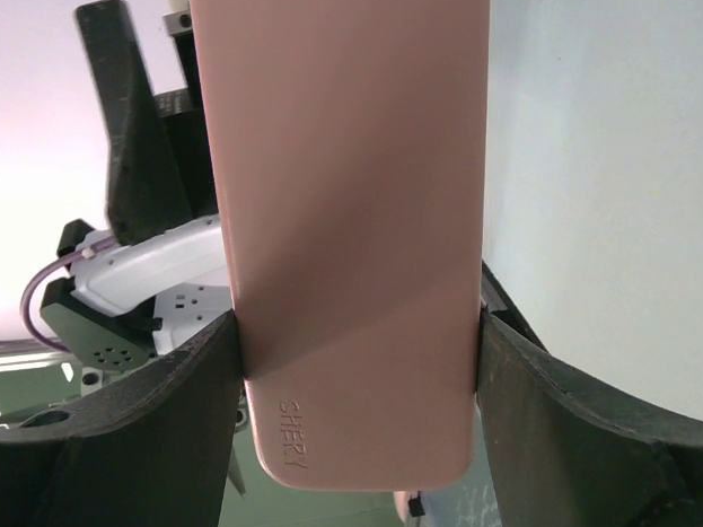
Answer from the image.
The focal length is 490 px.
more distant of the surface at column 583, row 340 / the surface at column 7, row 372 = surface at column 7, row 372
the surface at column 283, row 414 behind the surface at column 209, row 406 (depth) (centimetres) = 3.7
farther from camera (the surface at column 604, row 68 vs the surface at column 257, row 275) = surface at column 604, row 68
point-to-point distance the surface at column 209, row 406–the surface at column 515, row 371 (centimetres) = 6.3
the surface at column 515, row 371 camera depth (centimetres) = 9.9
